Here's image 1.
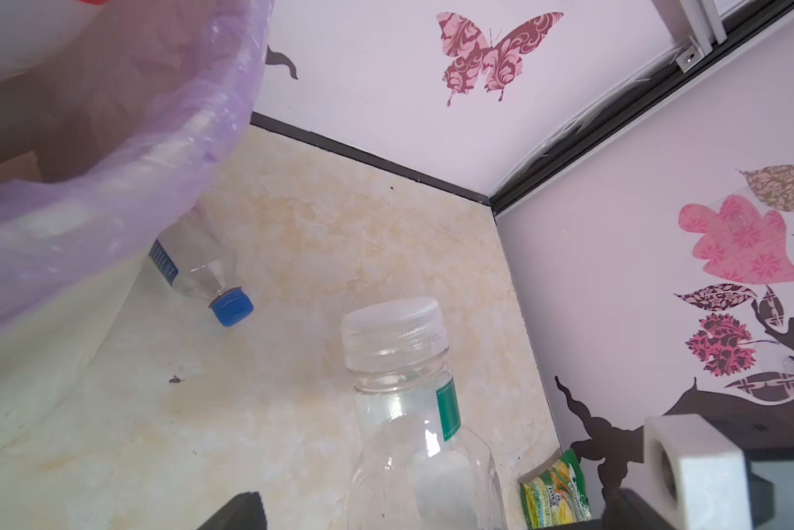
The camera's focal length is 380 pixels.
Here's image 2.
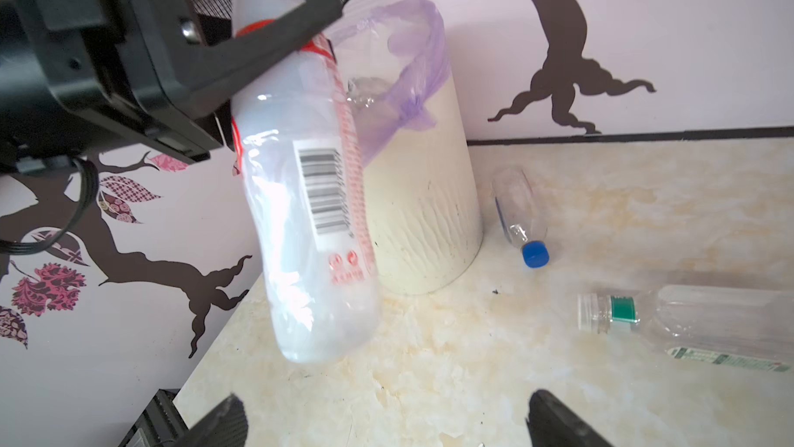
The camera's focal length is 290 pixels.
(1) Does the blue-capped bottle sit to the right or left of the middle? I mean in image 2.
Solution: right
